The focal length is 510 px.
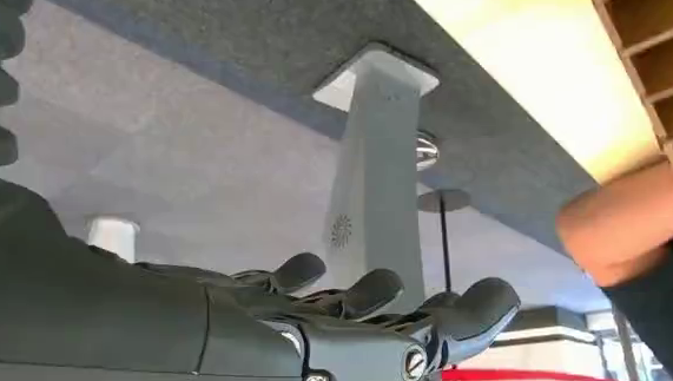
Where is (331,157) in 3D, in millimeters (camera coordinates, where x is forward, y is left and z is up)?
(2147, 18, 140)

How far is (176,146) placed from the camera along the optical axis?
2.056 metres

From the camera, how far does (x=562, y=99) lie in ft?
1.315

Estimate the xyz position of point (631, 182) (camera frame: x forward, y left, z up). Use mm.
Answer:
(508, -302, 8)

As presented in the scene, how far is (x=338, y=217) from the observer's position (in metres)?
1.454

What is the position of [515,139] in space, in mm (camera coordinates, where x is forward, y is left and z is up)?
(1998, -714, 202)

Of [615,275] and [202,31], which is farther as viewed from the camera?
[202,31]

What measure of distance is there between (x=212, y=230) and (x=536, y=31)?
281.4 centimetres

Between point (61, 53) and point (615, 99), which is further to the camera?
point (61, 53)

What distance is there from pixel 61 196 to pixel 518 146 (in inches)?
83.84

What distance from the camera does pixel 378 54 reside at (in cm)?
146.1

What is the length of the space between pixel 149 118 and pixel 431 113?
1.019m

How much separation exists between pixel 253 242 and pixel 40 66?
1825mm

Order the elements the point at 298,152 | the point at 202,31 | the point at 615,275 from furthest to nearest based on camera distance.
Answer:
the point at 298,152 → the point at 202,31 → the point at 615,275

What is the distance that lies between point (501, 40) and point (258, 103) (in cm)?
148.8

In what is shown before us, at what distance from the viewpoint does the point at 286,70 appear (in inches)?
62.33

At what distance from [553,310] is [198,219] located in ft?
13.159

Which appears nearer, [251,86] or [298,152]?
[251,86]

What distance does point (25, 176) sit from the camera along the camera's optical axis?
7.554ft

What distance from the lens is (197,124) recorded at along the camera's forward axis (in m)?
1.888

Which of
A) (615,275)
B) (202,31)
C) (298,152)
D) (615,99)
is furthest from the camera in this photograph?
(298,152)

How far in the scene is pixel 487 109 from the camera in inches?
70.48

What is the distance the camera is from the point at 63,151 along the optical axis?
2.083m
